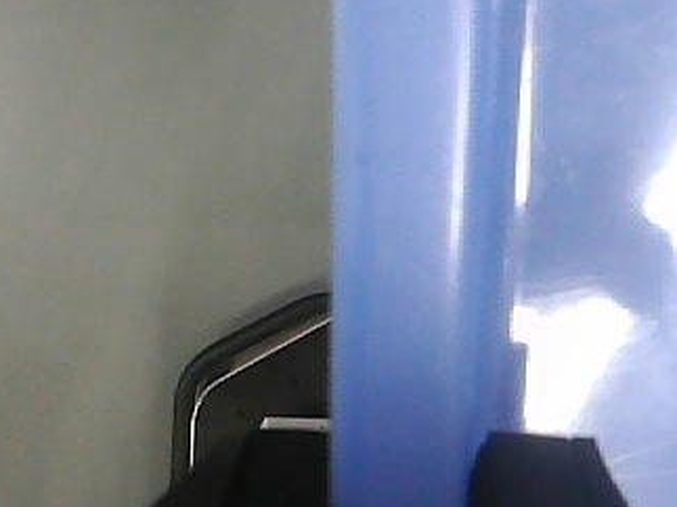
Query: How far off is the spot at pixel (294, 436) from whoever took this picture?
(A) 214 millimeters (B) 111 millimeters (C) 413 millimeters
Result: (B) 111 millimeters
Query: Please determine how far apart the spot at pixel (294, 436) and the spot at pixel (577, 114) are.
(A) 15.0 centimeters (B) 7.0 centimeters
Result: (B) 7.0 centimeters
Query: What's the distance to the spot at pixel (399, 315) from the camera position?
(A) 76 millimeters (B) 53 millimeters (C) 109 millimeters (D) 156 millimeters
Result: (C) 109 millimeters
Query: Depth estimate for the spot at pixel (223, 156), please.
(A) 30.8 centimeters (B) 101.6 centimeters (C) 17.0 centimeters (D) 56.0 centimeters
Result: (B) 101.6 centimeters
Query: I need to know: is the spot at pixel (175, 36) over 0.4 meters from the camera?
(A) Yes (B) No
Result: (A) Yes
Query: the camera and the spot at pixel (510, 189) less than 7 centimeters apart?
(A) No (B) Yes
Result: (A) No
